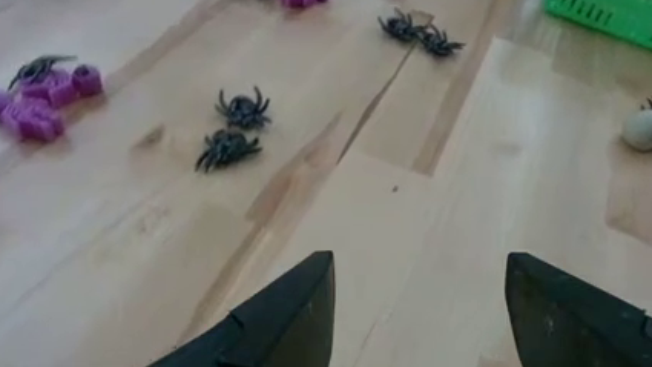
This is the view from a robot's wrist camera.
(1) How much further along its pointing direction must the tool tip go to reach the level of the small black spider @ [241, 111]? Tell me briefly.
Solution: 0.151 m more.
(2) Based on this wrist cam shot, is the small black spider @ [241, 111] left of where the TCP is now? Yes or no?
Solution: yes
